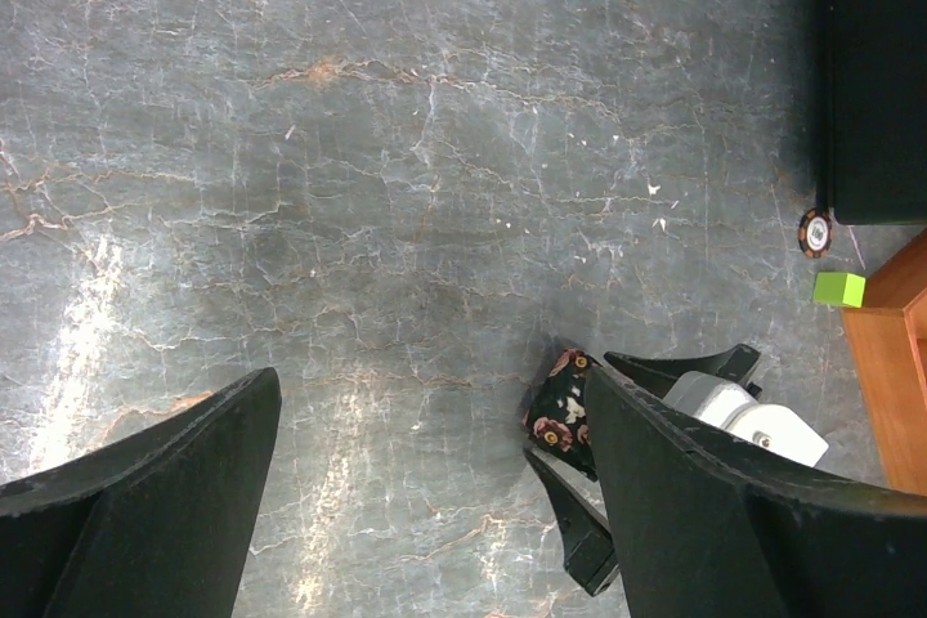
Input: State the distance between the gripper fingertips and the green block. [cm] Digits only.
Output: 43.9
